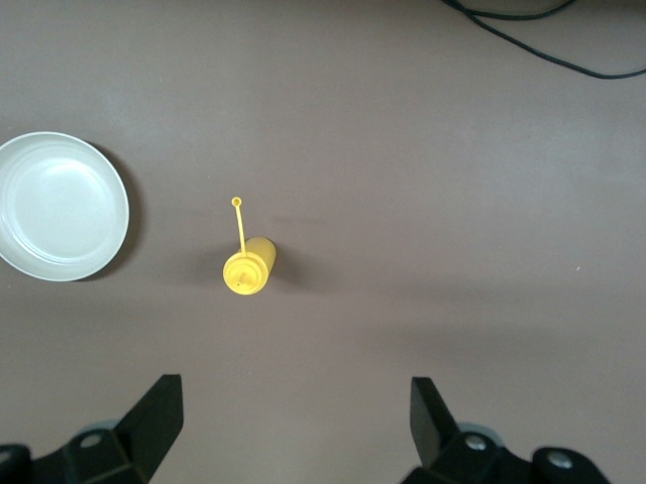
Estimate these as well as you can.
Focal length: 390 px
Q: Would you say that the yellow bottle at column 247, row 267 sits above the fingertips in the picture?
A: Yes
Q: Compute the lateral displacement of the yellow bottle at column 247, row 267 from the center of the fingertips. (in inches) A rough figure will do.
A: Left 3 inches
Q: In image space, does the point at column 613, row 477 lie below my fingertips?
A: Yes
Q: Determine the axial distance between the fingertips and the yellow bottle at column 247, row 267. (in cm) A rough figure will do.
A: 25 centimeters
